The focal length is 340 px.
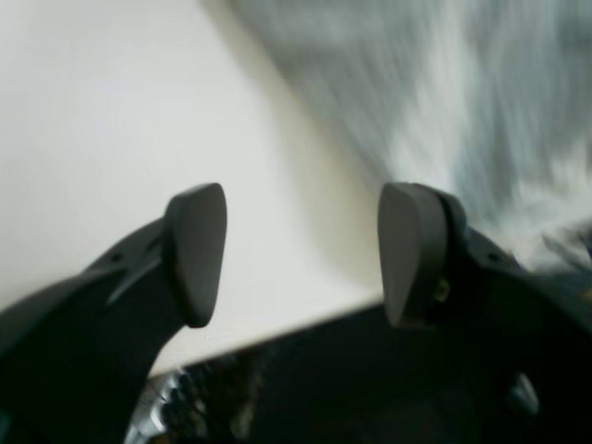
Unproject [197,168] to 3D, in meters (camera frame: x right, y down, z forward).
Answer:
(-0.066, -0.036, 0.228)

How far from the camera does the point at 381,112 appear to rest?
20.4 centimetres

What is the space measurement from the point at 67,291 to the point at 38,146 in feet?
0.79

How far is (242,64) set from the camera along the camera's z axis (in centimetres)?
21.4

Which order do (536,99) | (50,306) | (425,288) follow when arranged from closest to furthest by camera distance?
1. (50,306)
2. (425,288)
3. (536,99)

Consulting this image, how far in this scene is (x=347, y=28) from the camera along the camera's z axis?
0.20m

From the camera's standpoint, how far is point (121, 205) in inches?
9.50

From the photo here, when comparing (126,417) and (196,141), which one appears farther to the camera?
(196,141)

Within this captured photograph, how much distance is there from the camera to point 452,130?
196 millimetres

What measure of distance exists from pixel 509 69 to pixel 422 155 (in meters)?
0.07

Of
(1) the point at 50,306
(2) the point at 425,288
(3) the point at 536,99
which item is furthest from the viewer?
(3) the point at 536,99

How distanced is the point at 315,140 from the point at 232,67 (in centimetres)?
7.0

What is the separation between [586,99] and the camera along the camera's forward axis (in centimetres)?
18.8

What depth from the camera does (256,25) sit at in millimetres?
209

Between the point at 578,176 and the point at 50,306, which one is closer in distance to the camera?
the point at 50,306

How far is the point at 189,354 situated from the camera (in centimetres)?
24.9

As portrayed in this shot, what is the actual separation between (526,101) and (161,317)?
0.22 m

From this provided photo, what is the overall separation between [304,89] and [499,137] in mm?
120

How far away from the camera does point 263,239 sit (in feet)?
0.75

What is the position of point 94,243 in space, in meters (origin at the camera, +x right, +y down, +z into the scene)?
(-0.146, 0.016, 0.249)

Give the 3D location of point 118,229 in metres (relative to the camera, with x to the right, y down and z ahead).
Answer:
(-0.126, 0.005, 0.244)

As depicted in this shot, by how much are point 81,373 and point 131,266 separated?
0.075 feet
